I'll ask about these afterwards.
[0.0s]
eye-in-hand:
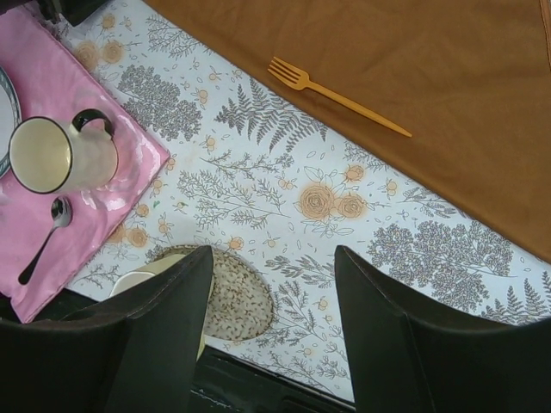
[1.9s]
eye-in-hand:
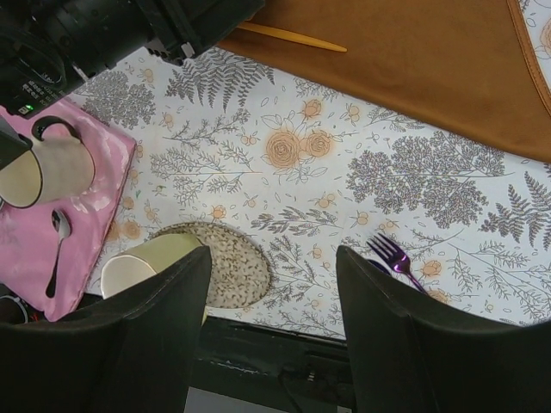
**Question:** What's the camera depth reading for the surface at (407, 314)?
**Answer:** 7.5 centimeters

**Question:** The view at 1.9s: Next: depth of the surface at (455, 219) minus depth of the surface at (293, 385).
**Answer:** -10.3 centimeters

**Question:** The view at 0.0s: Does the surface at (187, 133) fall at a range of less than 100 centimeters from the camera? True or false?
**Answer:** True

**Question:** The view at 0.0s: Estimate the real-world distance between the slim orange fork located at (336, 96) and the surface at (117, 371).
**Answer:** 37.3 centimeters

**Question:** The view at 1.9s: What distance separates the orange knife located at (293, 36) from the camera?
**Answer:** 35.4 centimeters

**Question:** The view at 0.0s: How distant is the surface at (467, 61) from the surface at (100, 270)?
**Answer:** 53.8 centimeters

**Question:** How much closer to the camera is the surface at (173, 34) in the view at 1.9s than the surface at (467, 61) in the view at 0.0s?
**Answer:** 12.5 centimeters

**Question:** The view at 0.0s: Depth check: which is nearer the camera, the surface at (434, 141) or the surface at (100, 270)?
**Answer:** The surface at (434, 141)

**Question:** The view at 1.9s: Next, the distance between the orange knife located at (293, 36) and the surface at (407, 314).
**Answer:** 34.7 centimeters

